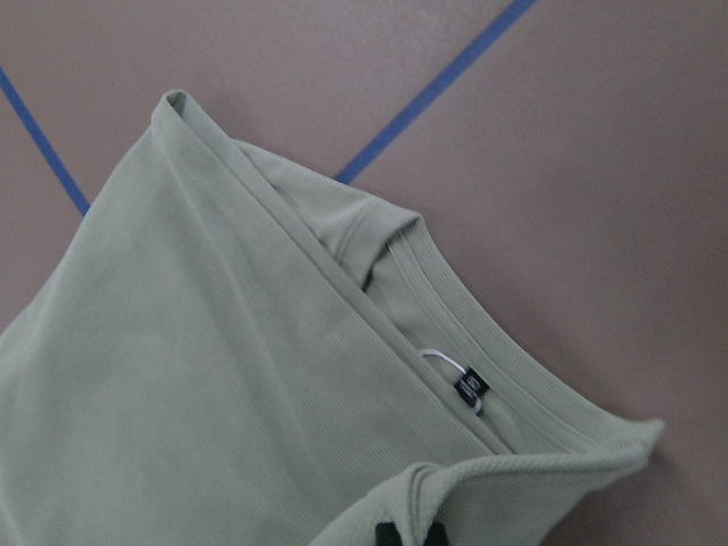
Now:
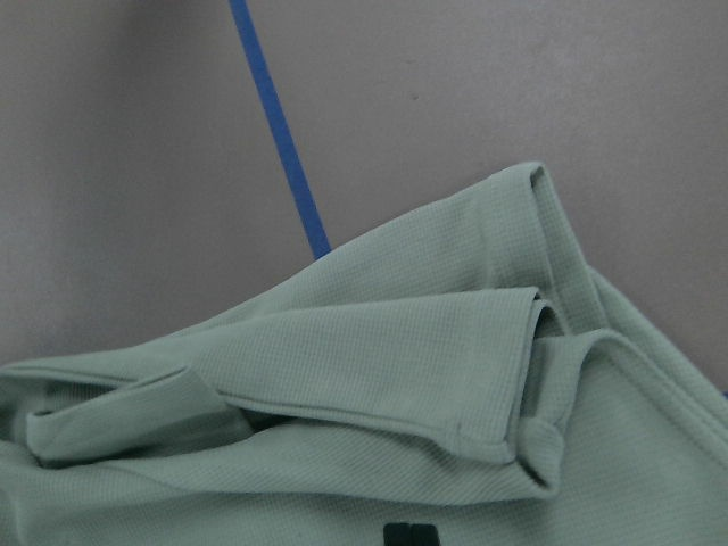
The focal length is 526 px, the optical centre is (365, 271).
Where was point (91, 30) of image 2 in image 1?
out of view
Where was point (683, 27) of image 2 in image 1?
out of view
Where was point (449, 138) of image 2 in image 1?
[135, 98]
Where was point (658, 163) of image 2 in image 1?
[248, 62]
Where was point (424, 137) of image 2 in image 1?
[121, 103]
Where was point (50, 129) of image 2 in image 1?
out of view
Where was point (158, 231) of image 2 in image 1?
out of view
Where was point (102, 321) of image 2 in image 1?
out of view
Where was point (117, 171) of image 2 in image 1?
out of view
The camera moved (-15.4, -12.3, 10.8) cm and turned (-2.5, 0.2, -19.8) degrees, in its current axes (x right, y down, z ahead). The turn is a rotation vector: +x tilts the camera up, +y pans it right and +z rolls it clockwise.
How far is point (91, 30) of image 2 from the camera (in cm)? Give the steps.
In image 1: out of view, so can't triangulate
Depth ~ 34.1 cm
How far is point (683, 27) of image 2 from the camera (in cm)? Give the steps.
In image 1: out of view, so can't triangulate
Depth ~ 24.3 cm
